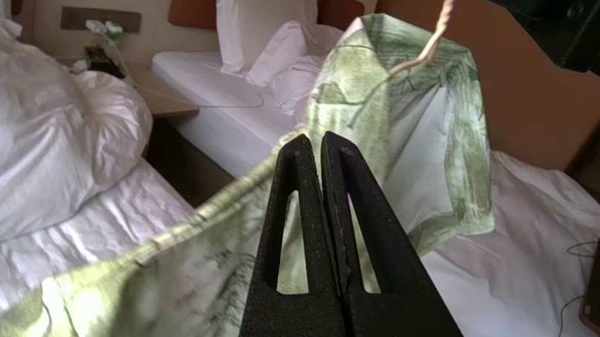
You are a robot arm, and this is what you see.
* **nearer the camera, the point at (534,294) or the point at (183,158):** the point at (534,294)
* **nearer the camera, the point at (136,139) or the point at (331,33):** the point at (136,139)
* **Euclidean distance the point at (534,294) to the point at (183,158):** 1.52 m
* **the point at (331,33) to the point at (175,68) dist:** 0.85 m
